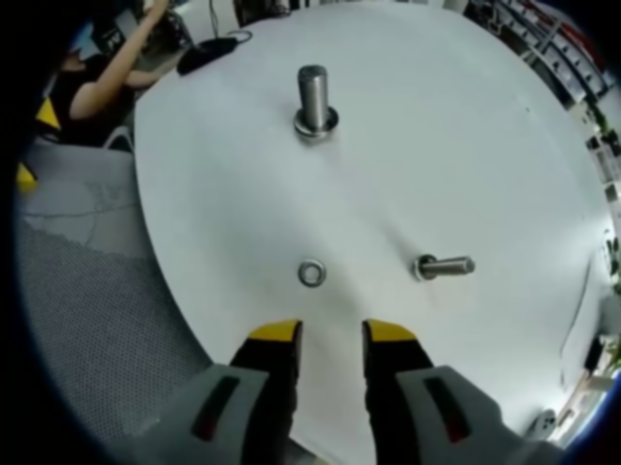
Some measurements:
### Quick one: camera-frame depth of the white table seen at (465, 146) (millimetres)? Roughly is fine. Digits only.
159

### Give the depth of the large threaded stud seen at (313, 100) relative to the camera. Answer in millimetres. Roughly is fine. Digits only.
113

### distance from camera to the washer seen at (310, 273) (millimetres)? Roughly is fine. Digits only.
143

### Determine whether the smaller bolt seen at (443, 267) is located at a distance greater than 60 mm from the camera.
Yes.

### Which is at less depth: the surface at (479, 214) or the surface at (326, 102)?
surface at (326, 102)

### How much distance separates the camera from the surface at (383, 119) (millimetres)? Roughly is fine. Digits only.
166

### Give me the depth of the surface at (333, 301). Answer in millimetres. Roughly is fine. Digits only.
139

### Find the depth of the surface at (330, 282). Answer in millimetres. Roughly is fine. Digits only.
142

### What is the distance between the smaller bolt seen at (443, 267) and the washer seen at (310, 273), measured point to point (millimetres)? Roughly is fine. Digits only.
89

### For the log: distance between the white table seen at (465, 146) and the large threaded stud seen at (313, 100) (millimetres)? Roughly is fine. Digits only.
160

